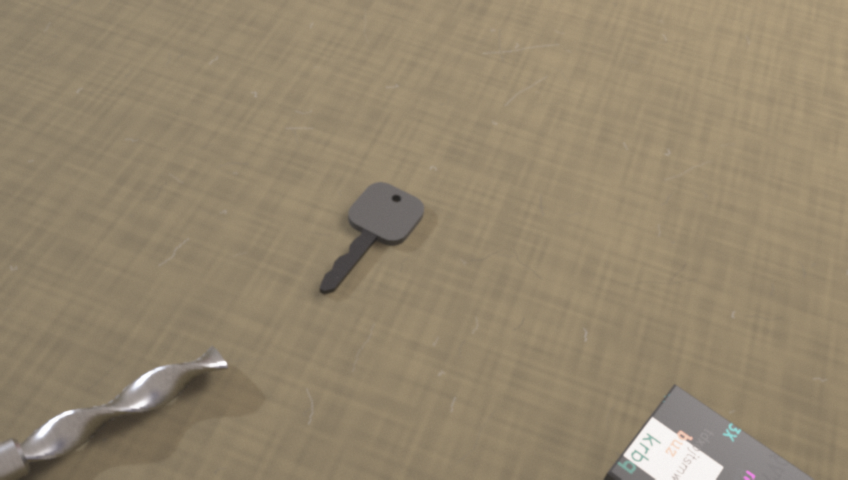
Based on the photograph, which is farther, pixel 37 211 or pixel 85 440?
pixel 37 211

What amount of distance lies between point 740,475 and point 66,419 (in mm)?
200

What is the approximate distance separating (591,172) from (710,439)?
150mm

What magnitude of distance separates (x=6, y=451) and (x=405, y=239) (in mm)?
155

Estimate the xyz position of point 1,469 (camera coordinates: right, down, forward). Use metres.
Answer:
(-0.124, 0.067, 0.282)

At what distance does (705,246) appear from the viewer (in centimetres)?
37.7

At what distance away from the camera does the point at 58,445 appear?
29.2cm

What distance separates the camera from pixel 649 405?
0.329m

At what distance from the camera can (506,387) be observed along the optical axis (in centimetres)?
32.9

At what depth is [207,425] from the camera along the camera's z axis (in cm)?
30.9

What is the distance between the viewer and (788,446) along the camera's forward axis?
0.325 metres

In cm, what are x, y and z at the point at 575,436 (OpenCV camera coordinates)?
(5.0, 6.5, 31.9)

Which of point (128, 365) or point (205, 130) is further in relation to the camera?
point (205, 130)

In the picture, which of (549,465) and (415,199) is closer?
(549,465)

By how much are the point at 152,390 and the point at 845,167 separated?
299 millimetres

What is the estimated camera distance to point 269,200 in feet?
1.217

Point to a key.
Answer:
[375, 226]

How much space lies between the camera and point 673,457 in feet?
0.882
